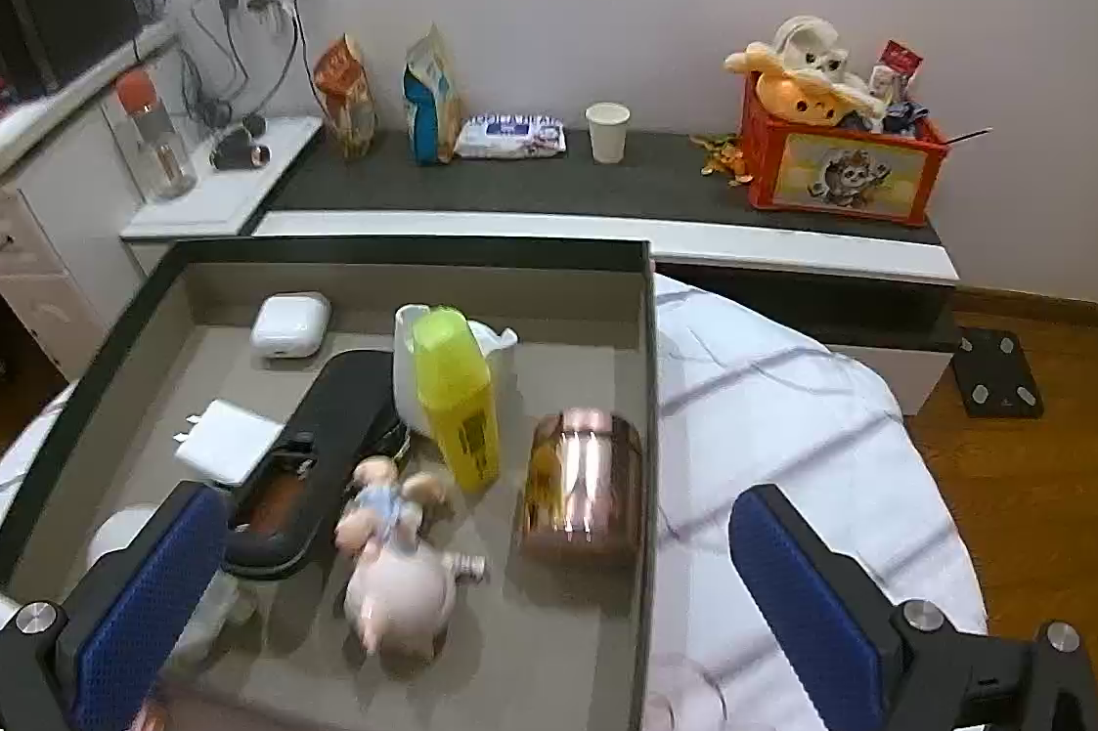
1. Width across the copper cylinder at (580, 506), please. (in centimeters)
About 4.5 centimeters across.
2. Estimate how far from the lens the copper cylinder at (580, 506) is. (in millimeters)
I'd say 207 millimeters.
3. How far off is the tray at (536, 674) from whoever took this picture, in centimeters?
Around 20.3 centimeters.
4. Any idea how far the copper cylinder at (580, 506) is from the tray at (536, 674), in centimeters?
approx 7.1 centimeters
